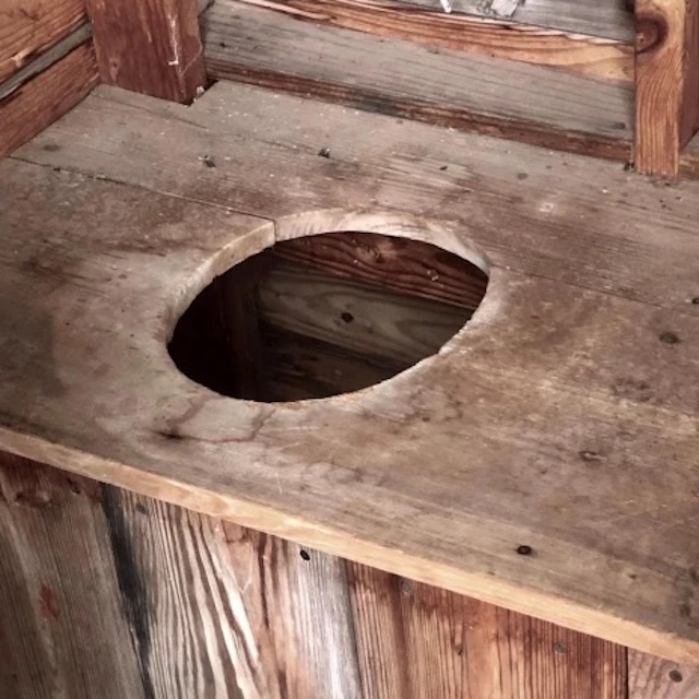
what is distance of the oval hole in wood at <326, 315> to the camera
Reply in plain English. I'd say 6.6 feet.
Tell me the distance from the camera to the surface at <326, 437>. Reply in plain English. Roughly 5.1 feet from the viewpoint.
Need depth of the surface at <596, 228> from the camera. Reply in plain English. Around 5.6 feet.
